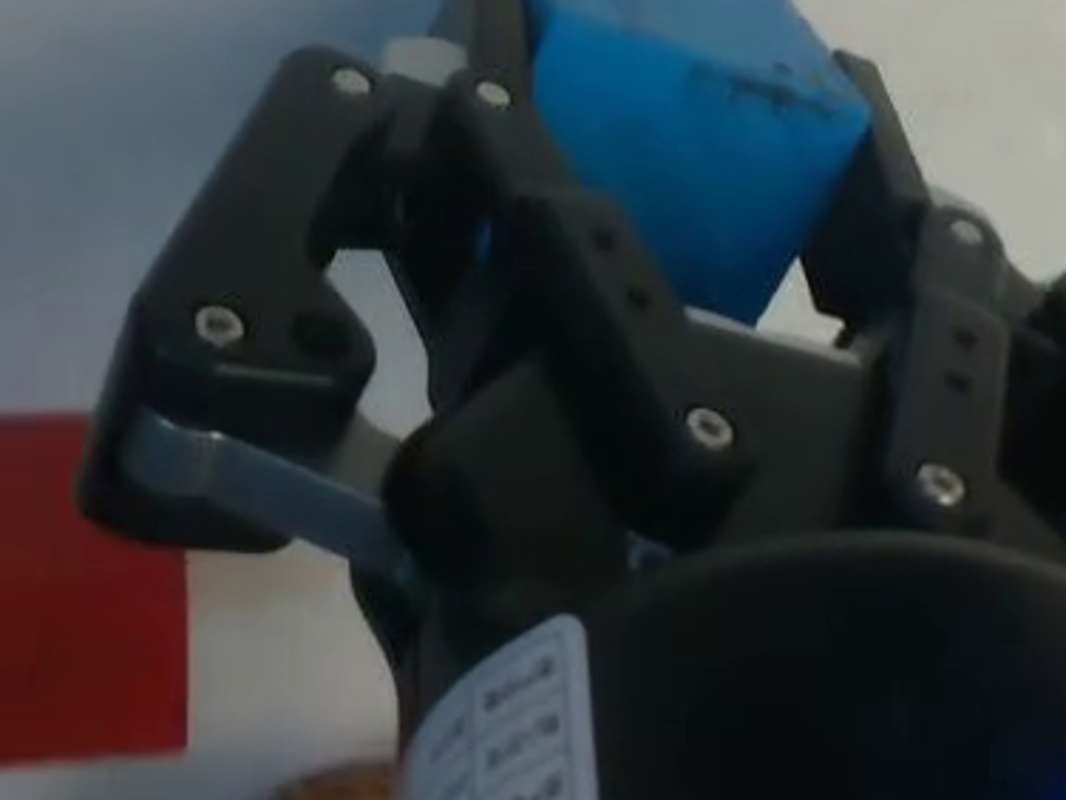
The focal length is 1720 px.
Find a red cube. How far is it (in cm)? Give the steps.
Location: (43, 585)
Edges: (40, 416), (50, 765)
Apparent span = √((50 - 40)² + (765 - 416)²) = 349 px
Real span ≈ 6.7 cm
Distance from the camera = focal length × real span / apparent span = 1720 × 6.7 / 349 = 33.0 cm
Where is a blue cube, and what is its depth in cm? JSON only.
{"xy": [673, 120], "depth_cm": 21.2}
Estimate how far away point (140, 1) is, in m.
0.297
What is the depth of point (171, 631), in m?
0.313
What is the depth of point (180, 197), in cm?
32.0
